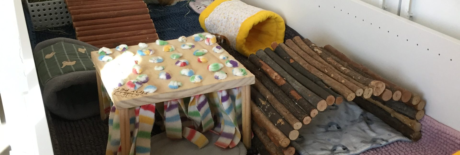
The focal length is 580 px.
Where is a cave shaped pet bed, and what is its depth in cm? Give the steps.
Location: (67, 78)
Endpoints: (54, 38), (81, 118)
Span in pixels = √((81 - 54)² + (118 - 38)²) = 84 px
True span ≈ 20.7 cm
Depth = focal length × true span / span in pixels = 580 × 20.7 / 84 = 142.9 cm
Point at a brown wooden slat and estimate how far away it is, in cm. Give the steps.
Location: (116, 35)
Endpoints: (77, 39), (156, 30)
Span in pixels = √((156 - 77)² + (39 - 30)²) = 80 px
True span ≈ 23.8 cm
Depth = focal length × true span / span in pixels = 580 × 23.8 / 80 = 172.6 cm
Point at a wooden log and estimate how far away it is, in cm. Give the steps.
Location: (370, 73)
Endpoints: (324, 46), (410, 97)
Span in pixels = √((410 - 324)² + (97 - 46)²) = 100 px
True span ≈ 23.2 cm
Depth = focal length × true span / span in pixels = 580 × 23.2 / 100 = 134.6 cm
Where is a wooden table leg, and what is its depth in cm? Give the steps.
Location: (246, 115)
Endpoints: (245, 86), (247, 148)
Span in pixels = √((247 - 245)² + (148 - 86)²) = 62 px
True span ≈ 13.6 cm
Depth = focal length × true span / span in pixels = 580 × 13.6 / 62 = 127.2 cm
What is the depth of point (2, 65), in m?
0.858
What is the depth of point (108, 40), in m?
1.720
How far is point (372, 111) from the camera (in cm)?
138.7
